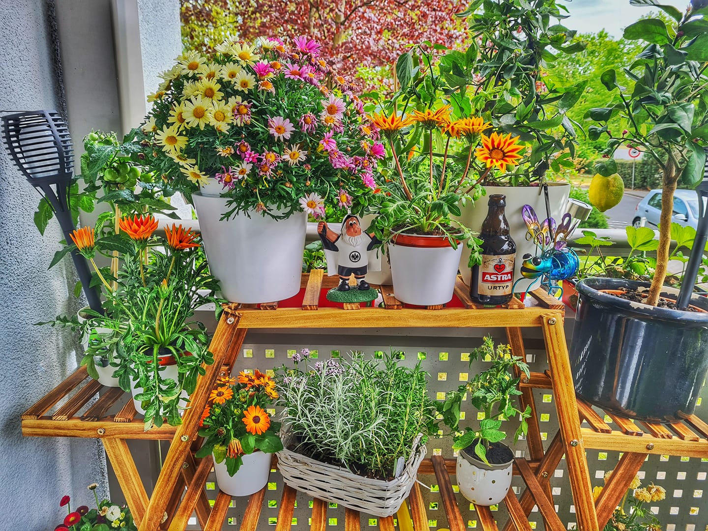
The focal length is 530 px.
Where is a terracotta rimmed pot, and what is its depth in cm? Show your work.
Position in the image: (423, 268)
Edges: (408, 233), (438, 304)
Size in the image = sqrt((438 - 408)^2 + (304 - 233)^2) = 77 px
Physical size: about 11.6 cm
Distance from the camera = focal length * physical size / size in the image = 530 * 11.6 / 77 = 79.8 cm
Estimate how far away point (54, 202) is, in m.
0.896
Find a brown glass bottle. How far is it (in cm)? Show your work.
Position in the image: (495, 257)
Edges: (490, 304), (499, 194)
Size in the image = sqrt((499 - 490)^2 + (304 - 194)^2) = 110 px
Physical size: about 17.0 cm
Distance from the camera = focal length * physical size / size in the image = 530 * 17.0 / 110 = 81.9 cm
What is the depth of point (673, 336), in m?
0.838
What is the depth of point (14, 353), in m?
0.895
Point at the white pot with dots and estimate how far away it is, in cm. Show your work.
Position in the image: (484, 476)
Edges: (456, 466), (510, 486)
Size in the image = sqrt((510 - 456)^2 + (486 - 466)^2) = 58 px
Physical size: about 10.6 cm
Distance from the camera = focal length * physical size / size in the image = 530 * 10.6 / 58 = 96.9 cm
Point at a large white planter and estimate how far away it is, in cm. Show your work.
Position in the image: (251, 251)
Edges: (191, 197), (299, 285)
Size in the image = sqrt((299 - 191)^2 + (285 - 197)^2) = 139 px
Physical size: about 20.9 cm
Distance from the camera = focal length * physical size / size in the image = 530 * 20.9 / 139 = 79.7 cm
